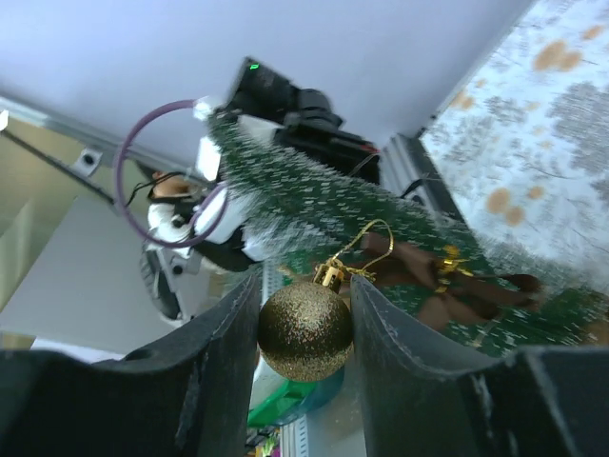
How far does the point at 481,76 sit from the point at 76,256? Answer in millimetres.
2441 millimetres
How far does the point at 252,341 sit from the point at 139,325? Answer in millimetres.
2386 millimetres
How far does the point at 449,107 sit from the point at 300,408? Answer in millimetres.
640 millimetres
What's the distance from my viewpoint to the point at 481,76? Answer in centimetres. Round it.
64 centimetres
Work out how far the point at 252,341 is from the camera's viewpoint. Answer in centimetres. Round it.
12 centimetres
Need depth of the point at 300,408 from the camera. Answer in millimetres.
715 millimetres
